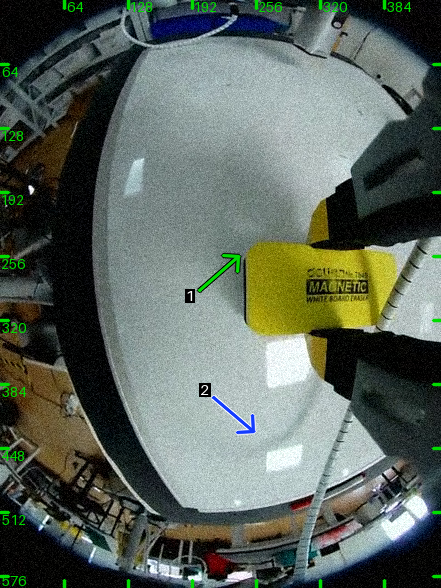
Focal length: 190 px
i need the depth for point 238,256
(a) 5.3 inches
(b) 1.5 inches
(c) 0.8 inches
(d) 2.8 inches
(a) 5.3 inches
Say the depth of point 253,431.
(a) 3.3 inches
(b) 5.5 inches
(b) 5.5 inches
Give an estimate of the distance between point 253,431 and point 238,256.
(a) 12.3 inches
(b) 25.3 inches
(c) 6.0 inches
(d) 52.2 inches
(c) 6.0 inches
